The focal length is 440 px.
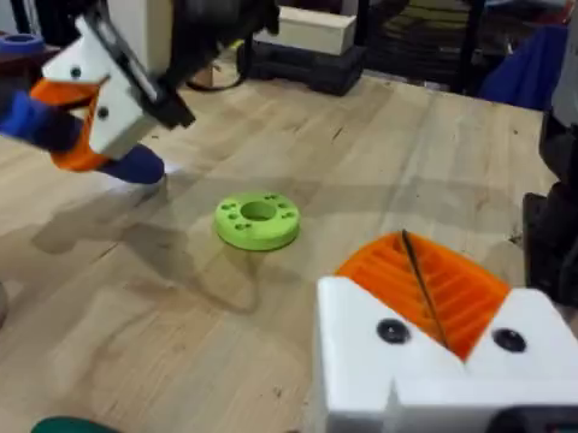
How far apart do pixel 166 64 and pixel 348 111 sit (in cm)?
47.4

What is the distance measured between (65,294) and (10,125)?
140 millimetres

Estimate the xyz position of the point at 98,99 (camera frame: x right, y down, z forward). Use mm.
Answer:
(-152, -93, 355)

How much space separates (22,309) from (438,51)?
1.580 metres

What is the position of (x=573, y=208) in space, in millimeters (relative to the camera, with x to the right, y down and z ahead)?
(270, -7, 413)

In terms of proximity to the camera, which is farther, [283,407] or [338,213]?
[338,213]

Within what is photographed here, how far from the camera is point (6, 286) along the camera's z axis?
37.5 centimetres

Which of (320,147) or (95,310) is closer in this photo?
(95,310)

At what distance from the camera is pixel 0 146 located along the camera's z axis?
0.573m

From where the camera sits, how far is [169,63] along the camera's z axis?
35.0cm

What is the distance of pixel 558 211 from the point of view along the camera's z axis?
0.427 metres

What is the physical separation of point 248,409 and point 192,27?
29.4 centimetres

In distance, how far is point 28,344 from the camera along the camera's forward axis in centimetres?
33.0

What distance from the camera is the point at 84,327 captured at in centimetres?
34.6

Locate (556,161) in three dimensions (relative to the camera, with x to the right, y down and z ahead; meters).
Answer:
(0.250, -0.051, 0.408)

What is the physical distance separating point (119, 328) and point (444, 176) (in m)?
0.448

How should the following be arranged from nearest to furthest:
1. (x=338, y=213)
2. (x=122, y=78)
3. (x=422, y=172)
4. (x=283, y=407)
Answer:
(x=283, y=407)
(x=122, y=78)
(x=338, y=213)
(x=422, y=172)

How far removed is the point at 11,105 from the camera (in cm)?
33.7

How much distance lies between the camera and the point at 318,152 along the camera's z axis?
0.630 meters

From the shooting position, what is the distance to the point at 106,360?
0.322 m

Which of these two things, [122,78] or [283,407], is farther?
[122,78]

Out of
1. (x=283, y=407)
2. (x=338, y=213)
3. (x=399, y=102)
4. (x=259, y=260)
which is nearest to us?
(x=283, y=407)

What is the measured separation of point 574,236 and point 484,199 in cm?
14.4
